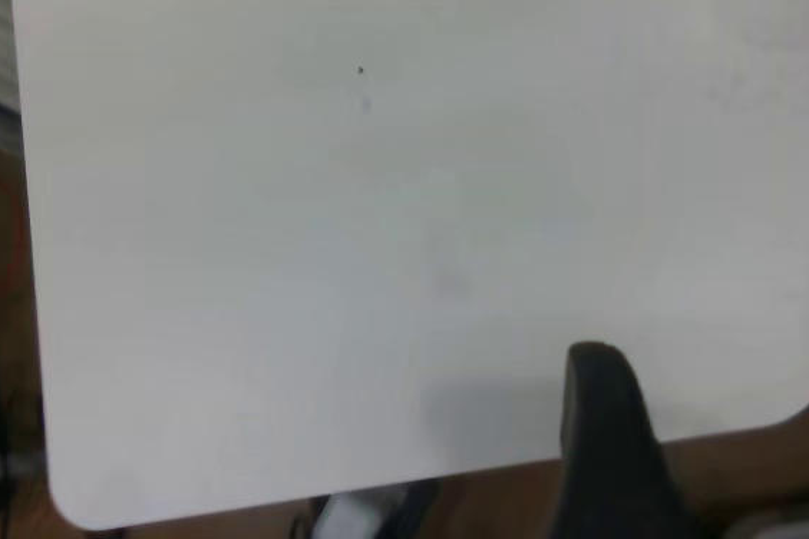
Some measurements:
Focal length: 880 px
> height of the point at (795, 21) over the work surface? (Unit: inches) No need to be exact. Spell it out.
zero inches
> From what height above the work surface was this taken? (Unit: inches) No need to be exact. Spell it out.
nineteen inches
